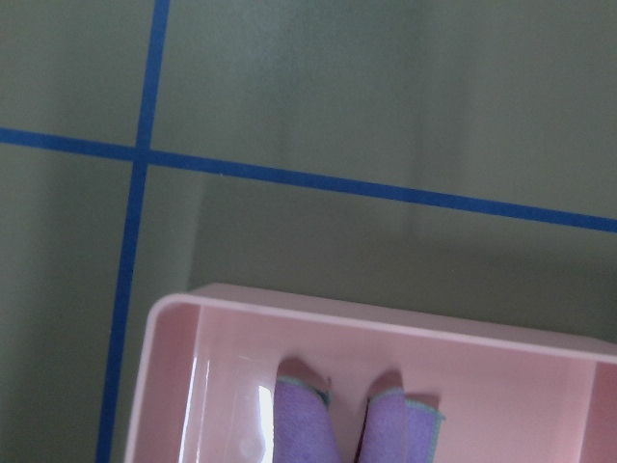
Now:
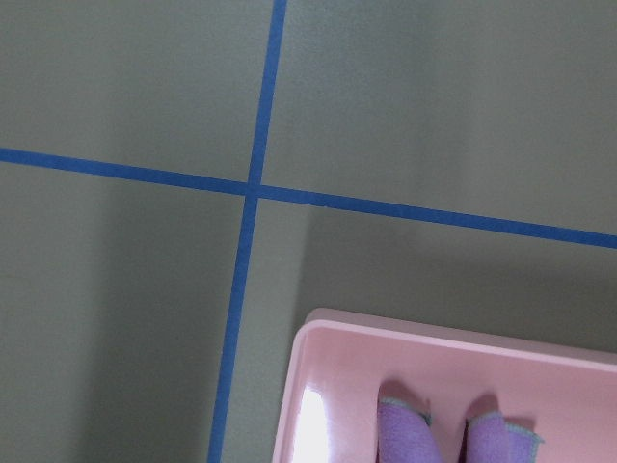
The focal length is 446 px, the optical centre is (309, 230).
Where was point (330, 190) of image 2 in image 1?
[226, 156]
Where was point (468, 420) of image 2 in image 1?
[369, 397]
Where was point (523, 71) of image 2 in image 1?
[436, 31]
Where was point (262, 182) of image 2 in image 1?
[152, 147]
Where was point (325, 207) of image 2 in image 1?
[221, 175]
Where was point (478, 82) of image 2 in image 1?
[387, 41]
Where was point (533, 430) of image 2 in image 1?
[437, 407]
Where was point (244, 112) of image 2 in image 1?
[130, 69]
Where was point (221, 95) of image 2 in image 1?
[104, 49]
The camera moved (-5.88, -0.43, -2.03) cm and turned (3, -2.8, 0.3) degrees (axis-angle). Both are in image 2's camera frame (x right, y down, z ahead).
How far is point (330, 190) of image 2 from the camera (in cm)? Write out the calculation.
Same point in image 1: (226, 156)
Lens distortion: small
Corrected for the turn = (226, 156) rotated by (-3, 2.8, -0.3) degrees = (249, 181)
Disparity in x = 249 - 330 = -81 px
Pixels from centre = 249 - 309 = -60 px
Depth = (focal length * move right - pixels from centre * move ahead) / disparity = (446 * (-5.88) - (-60) * (-2.03)) / (-81) = (-2622.48 - 121.8) / (-81) = -2744.28 / (-81) = 33.9 cm
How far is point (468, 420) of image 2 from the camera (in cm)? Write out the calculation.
Same point in image 1: (369, 397)
Lens distortion: small
Corrected for the turn = (369, 397) rotated by (-3, 2.8, -0.3) degrees = (394, 425)
Disparity in x = 394 - 468 = -74 px
Pixels from centre = 394 - 309 = 85 px
Depth = (focal length * move right - pixels from centre * move ahead) / disparity = (446 * (-5.88) - 85 * (-2.03)) / (-74) = (-2622.48 - (-172.55)) / (-74) = -2449.93 / (-74) = 33.1 cm
